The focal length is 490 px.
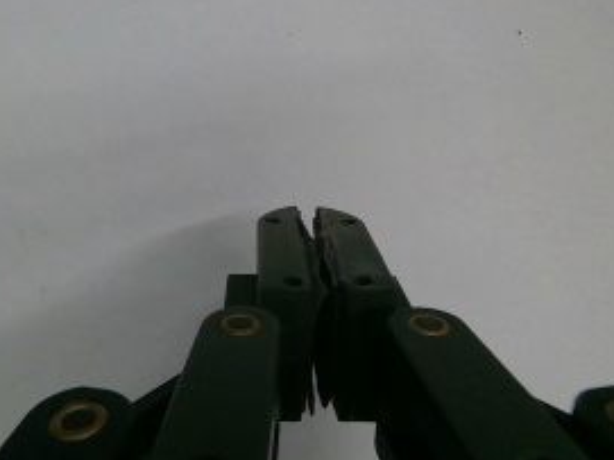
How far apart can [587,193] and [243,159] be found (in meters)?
0.112

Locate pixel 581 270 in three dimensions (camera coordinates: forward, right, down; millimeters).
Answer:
(153, 82, 12)

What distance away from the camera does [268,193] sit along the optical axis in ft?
0.420

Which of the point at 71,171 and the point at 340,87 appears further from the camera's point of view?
the point at 340,87

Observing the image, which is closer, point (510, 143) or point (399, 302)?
point (399, 302)

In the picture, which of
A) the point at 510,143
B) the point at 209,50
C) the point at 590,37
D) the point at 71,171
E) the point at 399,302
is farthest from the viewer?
the point at 590,37

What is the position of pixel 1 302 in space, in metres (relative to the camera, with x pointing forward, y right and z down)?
(0.101, -0.066, 0.016)

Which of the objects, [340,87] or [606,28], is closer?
[340,87]

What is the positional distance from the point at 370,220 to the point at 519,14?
10.2 cm

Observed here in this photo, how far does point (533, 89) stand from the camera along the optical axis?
0.170m

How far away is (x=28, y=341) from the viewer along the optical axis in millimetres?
100

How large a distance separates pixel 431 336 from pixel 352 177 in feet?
0.233

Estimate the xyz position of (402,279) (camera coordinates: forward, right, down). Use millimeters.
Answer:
(133, 25, 13)

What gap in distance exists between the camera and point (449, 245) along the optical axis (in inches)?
5.53

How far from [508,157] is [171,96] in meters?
0.103

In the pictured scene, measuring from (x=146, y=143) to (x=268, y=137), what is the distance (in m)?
0.032

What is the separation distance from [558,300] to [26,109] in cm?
15.3

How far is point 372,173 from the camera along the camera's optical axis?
0.140 m

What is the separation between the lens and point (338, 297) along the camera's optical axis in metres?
0.084

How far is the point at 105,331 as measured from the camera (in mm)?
106

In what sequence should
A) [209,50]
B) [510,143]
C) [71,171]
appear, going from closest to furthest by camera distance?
[71,171], [209,50], [510,143]

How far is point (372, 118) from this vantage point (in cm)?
14.5

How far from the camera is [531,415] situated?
0.058 metres
